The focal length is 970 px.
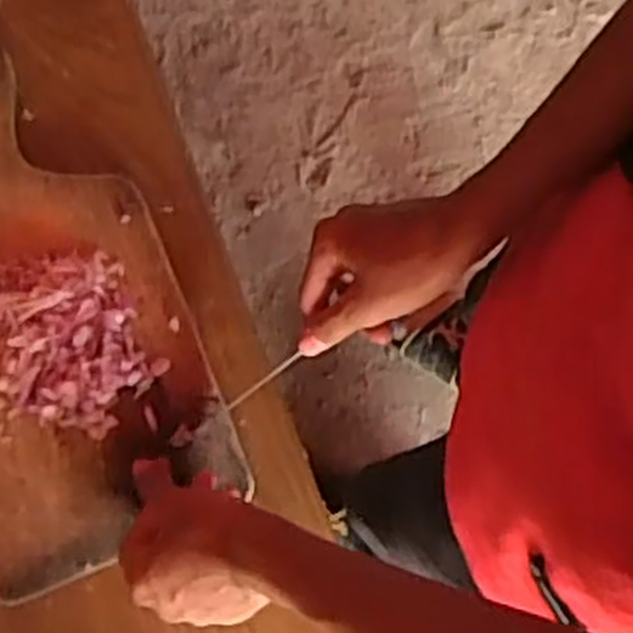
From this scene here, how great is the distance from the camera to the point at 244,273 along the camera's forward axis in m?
1.36

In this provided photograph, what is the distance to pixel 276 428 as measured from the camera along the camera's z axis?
646mm

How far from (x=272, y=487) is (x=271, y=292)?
2.469 ft

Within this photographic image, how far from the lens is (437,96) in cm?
139.3

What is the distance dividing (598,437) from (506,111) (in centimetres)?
112.4

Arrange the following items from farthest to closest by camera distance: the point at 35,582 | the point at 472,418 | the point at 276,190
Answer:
1. the point at 276,190
2. the point at 35,582
3. the point at 472,418

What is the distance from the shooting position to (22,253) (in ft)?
2.05

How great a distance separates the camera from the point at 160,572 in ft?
1.73

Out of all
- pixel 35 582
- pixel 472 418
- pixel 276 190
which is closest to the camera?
pixel 472 418

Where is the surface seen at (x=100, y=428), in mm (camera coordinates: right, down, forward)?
(-134, 68, 613)

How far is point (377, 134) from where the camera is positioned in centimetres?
137.5

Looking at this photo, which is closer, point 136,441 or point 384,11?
point 136,441

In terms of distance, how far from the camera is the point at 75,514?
0.61 meters

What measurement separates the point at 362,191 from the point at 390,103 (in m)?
0.14

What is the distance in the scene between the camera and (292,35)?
4.639 ft

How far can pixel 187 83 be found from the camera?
4.564 ft

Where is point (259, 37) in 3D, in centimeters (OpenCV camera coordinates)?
(-8.5, -41.7, 140.9)

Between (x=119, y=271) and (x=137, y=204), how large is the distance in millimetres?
45

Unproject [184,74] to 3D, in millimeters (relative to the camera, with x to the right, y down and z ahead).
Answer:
(-194, -354, 1391)

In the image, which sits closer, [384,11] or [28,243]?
[28,243]

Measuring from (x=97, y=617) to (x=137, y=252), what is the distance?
224mm

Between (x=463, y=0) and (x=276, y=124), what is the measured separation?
1.125ft

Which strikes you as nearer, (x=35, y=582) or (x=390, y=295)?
(x=390, y=295)
